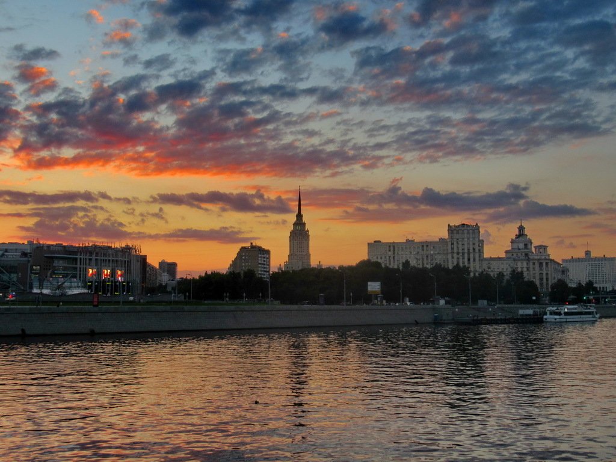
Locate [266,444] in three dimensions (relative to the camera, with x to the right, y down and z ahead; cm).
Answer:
(-189, 965, 3098)

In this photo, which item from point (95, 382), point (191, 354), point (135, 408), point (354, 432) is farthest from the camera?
point (191, 354)

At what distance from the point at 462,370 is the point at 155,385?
26589 mm

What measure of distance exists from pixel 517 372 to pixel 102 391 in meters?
33.6

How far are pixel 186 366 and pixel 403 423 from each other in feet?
95.4

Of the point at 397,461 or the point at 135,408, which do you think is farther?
the point at 135,408

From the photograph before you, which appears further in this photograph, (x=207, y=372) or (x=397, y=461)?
(x=207, y=372)

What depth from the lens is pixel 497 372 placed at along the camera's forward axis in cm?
5822

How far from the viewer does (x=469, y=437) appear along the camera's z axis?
32.3 metres

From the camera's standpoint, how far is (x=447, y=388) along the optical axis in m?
47.8

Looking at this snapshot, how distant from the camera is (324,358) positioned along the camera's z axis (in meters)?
69.4

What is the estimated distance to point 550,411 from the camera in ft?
127

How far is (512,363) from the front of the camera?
216 feet

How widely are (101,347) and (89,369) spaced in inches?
896

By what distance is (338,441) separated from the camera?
104 ft

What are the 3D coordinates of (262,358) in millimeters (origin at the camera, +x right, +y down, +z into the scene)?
(-4464, 12565, 67312)

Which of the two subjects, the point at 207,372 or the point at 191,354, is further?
the point at 191,354

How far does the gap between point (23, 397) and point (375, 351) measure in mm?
43350

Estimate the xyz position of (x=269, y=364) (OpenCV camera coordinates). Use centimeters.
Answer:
(-354, 1217, 6253)

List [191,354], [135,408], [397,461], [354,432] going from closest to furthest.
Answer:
[397,461]
[354,432]
[135,408]
[191,354]

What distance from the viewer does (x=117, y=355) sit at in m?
69.6

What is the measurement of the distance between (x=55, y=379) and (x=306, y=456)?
97.0ft

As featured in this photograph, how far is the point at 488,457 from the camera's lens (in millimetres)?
28547
